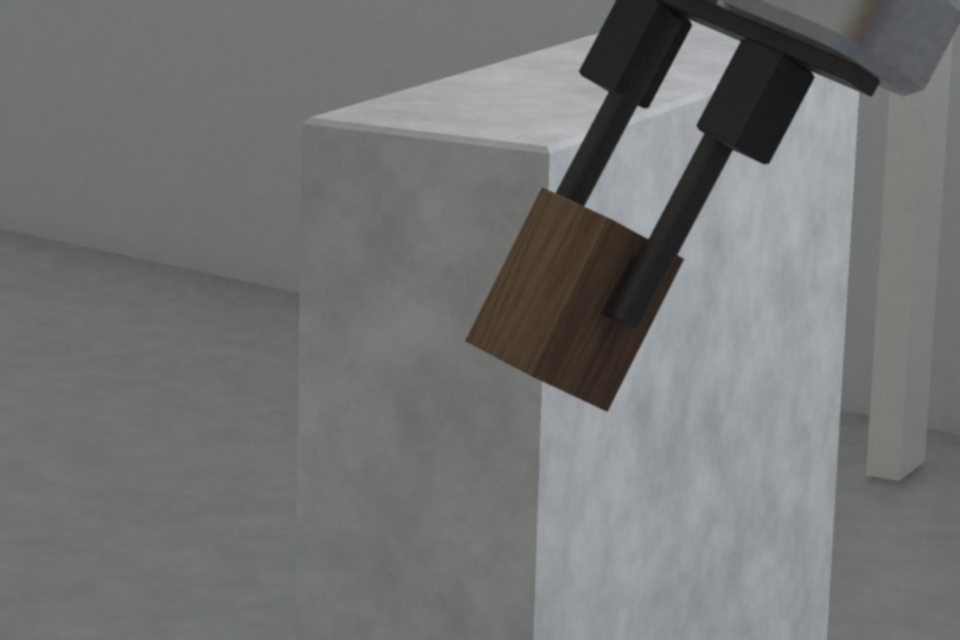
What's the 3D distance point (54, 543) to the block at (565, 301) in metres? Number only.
2.96

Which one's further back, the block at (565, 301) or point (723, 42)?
point (723, 42)

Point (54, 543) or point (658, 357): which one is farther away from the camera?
point (54, 543)

